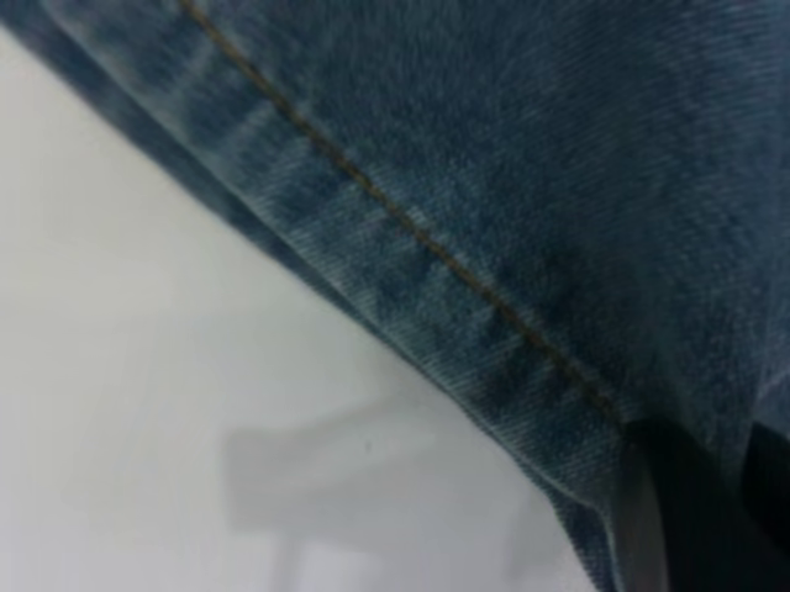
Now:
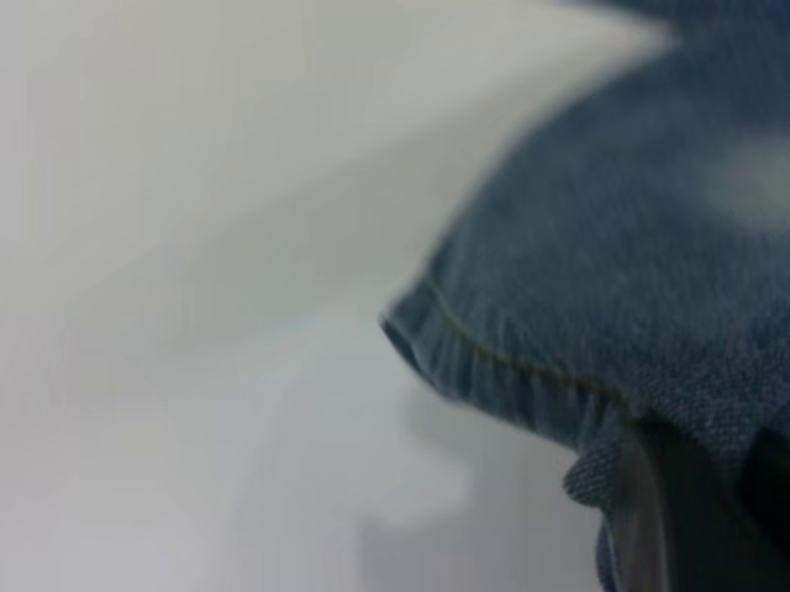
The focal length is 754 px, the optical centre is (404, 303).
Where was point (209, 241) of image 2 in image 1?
out of view
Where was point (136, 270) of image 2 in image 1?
out of view
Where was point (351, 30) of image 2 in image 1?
out of view
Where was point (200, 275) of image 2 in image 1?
out of view
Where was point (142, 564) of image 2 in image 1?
out of view
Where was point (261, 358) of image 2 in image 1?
out of view
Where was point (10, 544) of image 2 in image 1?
out of view
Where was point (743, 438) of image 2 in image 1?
on the gripper
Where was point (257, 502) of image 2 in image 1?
out of view
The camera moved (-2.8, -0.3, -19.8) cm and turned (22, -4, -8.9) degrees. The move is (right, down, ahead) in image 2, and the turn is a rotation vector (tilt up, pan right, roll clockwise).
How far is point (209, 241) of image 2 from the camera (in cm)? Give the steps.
Same point in image 1: out of view, so can't triangulate
Depth ~ 32.8 cm
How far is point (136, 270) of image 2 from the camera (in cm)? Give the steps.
Same point in image 1: out of view, so can't triangulate
Depth ~ 33.2 cm
